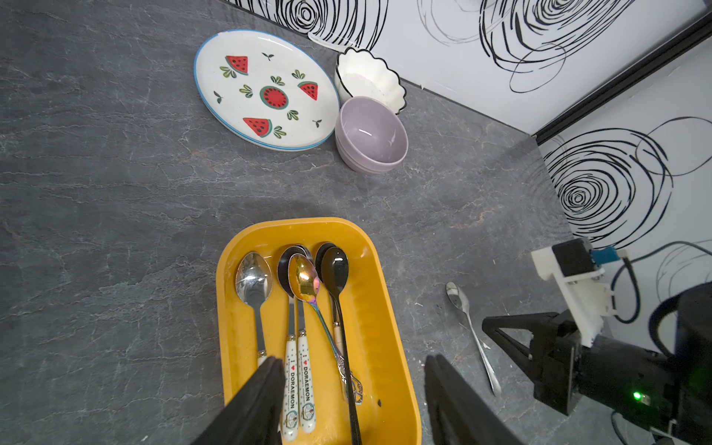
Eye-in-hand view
Input: Coming at the silver spoon at 456,295 from the side opposite the gripper: is that from the left or right in the image?
(A) right
(B) left
Output: (A) right
Input: Along the camera's left-right direction, which way would the black spoon at 332,271 have to move to get closer to the silver spoon at 456,295: left or right?
(A) right
(B) left
Output: (A) right
